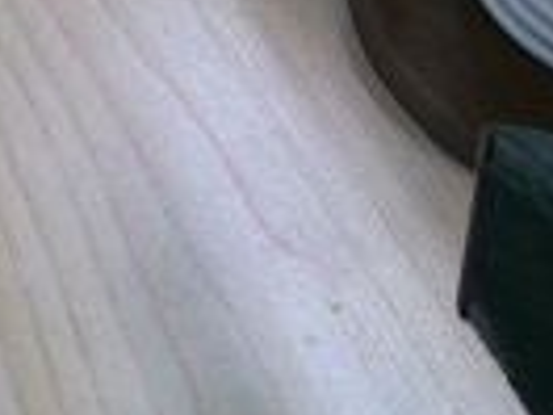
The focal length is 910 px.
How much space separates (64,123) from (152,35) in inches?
1.13

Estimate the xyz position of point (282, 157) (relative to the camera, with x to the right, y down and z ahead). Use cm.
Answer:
(0.0, -1.0, 18.8)

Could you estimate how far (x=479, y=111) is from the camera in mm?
185

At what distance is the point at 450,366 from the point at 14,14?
0.114 metres

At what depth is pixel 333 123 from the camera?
0.631 feet

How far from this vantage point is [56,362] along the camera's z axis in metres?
0.166

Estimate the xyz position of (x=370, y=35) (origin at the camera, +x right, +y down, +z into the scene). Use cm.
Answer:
(1.8, -3.6, 19.3)

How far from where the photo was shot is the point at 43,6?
19.6 centimetres

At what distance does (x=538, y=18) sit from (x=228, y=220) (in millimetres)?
69

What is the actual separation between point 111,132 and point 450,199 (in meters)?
0.068

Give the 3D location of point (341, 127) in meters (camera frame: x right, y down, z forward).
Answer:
(0.012, -0.016, 0.192)

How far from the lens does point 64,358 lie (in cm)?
16.6

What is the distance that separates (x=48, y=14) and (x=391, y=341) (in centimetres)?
9.9

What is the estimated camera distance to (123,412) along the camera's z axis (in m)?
0.164

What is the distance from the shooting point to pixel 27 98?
186mm

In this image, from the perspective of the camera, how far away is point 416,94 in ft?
0.617

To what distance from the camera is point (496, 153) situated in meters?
0.098

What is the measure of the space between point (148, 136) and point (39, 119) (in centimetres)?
2.3
